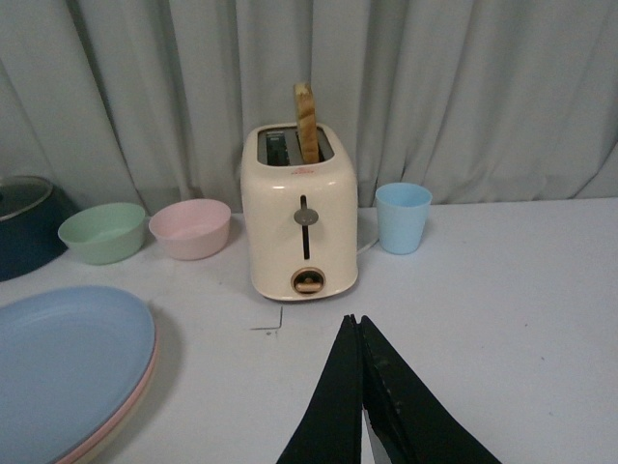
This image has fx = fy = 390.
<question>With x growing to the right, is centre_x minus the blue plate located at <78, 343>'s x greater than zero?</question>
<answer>yes</answer>
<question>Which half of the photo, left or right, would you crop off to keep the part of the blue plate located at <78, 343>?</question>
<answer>right</answer>
